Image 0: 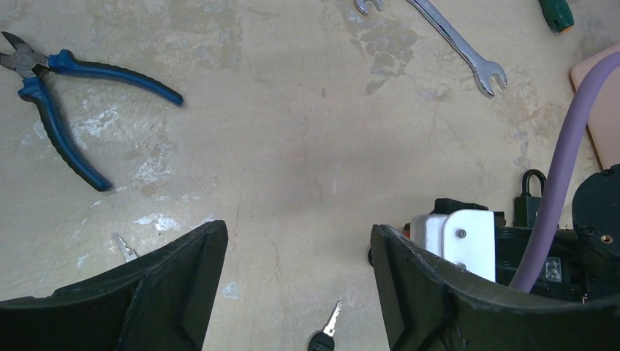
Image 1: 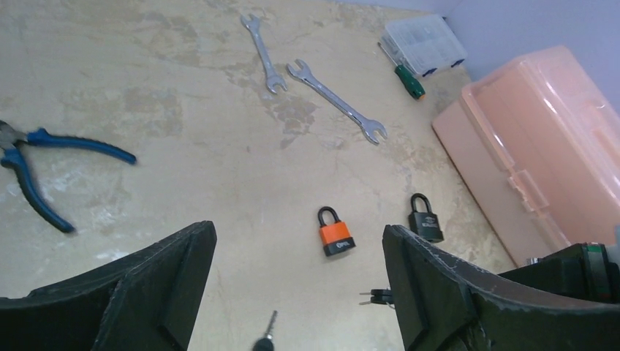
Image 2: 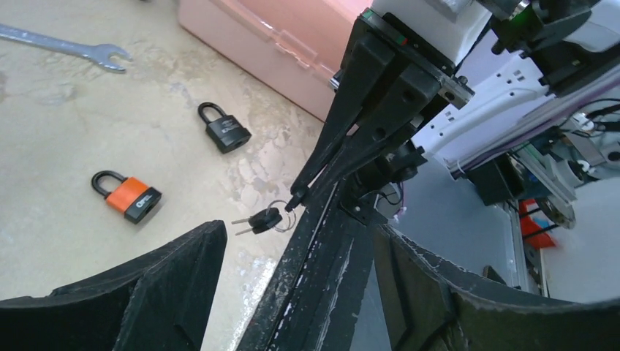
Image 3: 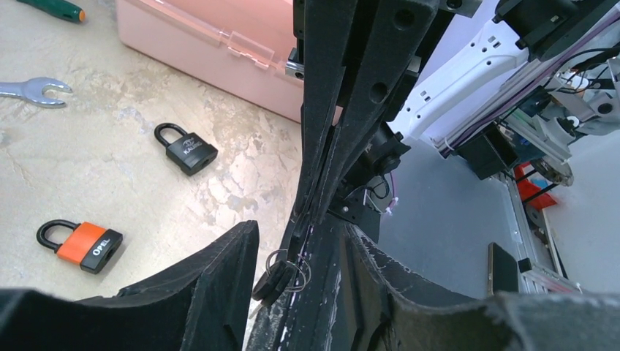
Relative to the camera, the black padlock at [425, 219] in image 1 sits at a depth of 0.53 m.
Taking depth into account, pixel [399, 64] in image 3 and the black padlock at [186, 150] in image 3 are 0.38 m apart.
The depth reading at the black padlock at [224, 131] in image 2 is 0.48 m.
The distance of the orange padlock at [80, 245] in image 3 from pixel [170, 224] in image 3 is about 0.10 m.
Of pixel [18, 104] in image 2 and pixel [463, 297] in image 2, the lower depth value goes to pixel [463, 297] in image 2.
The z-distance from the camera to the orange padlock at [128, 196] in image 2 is 0.36 m.
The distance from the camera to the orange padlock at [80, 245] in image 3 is 0.32 m.
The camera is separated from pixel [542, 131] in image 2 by 0.71 m.
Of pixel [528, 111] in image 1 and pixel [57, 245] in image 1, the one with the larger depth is pixel [528, 111] in image 1.
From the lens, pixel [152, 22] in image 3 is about 0.47 m away.
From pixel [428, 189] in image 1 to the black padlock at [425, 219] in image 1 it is 0.09 m.
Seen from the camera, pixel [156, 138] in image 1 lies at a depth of 0.43 m.
